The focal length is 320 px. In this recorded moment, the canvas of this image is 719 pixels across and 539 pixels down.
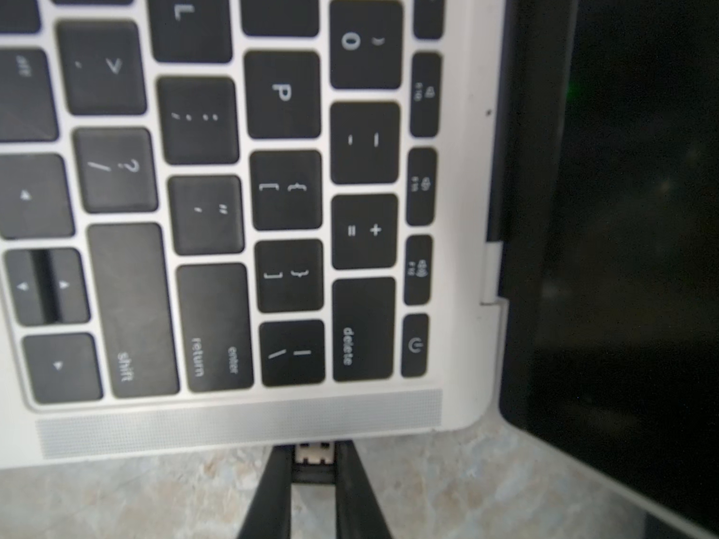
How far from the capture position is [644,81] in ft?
0.230

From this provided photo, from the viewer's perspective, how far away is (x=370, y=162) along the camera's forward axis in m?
0.077

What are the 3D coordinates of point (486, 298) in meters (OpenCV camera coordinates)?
(0.033, 0.007, 0.091)

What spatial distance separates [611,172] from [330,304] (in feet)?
0.219

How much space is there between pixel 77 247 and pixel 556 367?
0.384 ft

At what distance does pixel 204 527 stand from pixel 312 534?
3.6 centimetres

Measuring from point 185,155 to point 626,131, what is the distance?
0.093 meters

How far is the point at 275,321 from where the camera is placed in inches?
3.09

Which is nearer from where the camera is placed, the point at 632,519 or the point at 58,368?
the point at 58,368

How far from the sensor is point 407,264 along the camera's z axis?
0.083m

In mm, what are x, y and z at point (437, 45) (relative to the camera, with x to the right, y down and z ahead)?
(17, -47, 75)

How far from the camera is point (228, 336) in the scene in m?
0.076

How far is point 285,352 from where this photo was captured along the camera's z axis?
3.17 inches

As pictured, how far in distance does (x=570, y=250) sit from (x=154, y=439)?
113 millimetres

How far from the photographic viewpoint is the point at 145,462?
0.279ft

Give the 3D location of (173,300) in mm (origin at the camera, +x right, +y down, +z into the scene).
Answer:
(-45, 7, 71)

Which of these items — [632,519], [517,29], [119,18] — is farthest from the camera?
[632,519]

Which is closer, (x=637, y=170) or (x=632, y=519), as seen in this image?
(x=637, y=170)

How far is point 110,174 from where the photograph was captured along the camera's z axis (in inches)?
2.49

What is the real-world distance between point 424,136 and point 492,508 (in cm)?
12.3

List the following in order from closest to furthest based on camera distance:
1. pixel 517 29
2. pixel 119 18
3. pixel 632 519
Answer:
pixel 119 18, pixel 517 29, pixel 632 519

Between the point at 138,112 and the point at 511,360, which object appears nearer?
the point at 138,112

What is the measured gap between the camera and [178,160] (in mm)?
66
